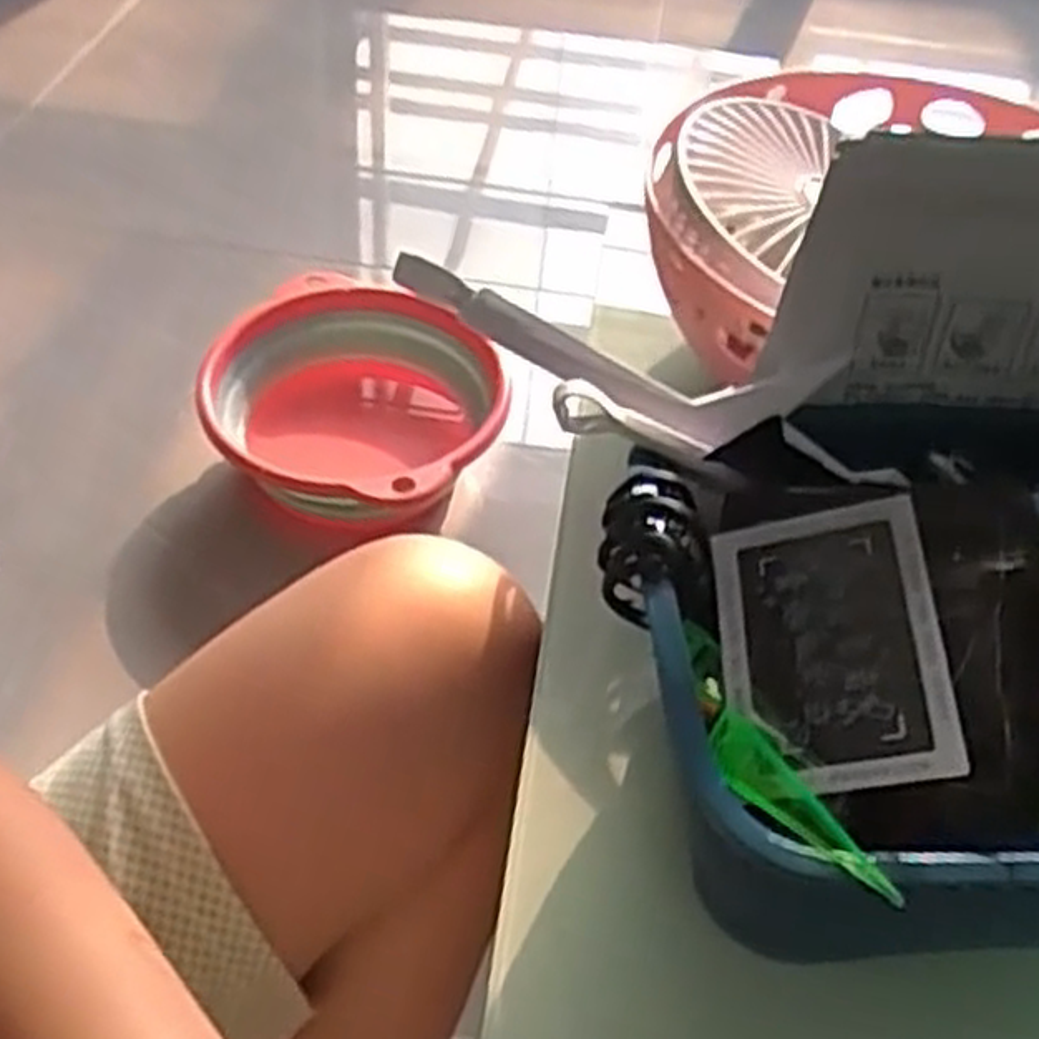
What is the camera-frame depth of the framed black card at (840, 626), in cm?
32.3
